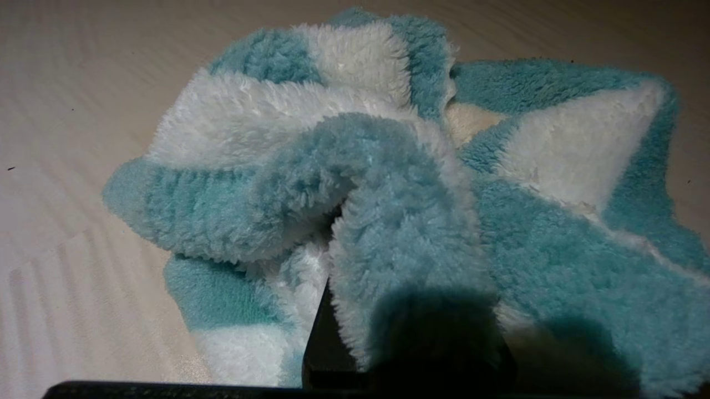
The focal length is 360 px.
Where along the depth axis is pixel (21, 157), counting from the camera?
19.9 cm

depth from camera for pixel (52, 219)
17.8 cm

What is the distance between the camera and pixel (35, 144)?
20.4 cm

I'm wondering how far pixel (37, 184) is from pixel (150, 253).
8.1 cm

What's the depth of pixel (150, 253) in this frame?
17.0 cm

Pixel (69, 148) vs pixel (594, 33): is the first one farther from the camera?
No

